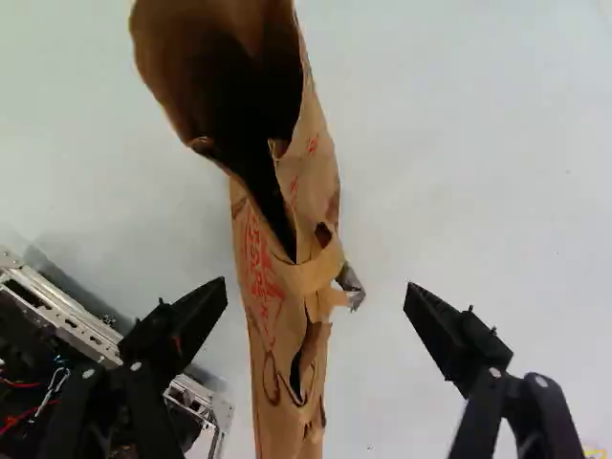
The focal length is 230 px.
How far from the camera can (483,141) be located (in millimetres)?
441

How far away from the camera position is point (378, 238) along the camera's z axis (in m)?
0.48

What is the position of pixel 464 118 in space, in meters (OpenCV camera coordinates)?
(0.286, -0.230, 0.426)

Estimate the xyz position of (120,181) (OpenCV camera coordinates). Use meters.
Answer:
(-0.350, -0.106, 0.409)

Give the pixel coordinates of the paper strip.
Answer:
[311,275]

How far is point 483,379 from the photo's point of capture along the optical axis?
10.1 centimetres

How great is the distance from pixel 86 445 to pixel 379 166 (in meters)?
0.47

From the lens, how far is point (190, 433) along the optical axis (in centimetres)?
45.6

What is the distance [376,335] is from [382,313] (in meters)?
0.06

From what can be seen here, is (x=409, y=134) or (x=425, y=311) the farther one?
(x=409, y=134)

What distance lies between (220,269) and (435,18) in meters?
0.60

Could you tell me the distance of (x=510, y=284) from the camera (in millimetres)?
542

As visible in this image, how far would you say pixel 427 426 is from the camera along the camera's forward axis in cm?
65.9

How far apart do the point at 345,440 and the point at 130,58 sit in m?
0.99

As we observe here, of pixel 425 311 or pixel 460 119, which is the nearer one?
pixel 425 311

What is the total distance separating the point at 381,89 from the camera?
402 millimetres

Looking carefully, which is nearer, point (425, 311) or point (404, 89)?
point (425, 311)

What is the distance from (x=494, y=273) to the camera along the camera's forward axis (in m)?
0.53
